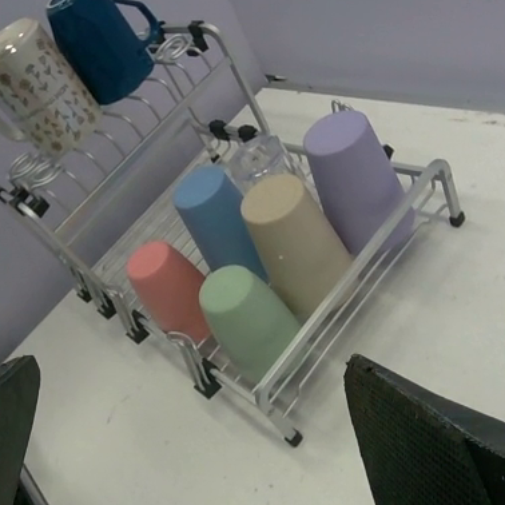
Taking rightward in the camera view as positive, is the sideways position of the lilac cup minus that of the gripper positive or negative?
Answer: Positive
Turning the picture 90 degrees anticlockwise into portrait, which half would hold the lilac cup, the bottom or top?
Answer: Top
